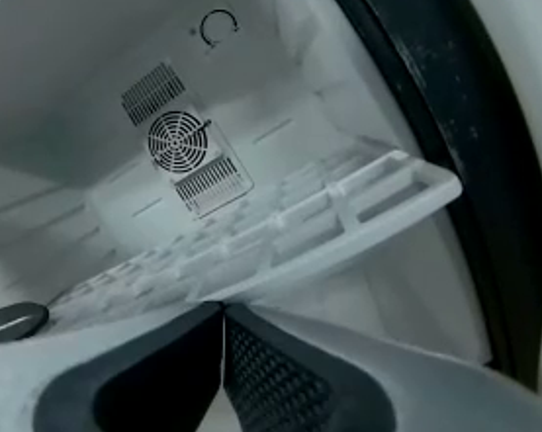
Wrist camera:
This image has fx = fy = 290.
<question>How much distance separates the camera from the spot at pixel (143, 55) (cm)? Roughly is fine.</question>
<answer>32 cm</answer>
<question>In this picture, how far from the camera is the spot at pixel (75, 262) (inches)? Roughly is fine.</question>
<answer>13 in</answer>
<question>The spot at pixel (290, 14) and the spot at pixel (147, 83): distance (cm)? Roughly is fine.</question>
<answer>24 cm</answer>
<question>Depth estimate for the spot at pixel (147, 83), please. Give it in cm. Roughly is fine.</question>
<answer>33 cm</answer>
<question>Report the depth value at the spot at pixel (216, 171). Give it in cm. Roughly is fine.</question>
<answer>37 cm</answer>
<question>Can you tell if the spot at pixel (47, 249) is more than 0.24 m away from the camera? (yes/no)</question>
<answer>Yes</answer>
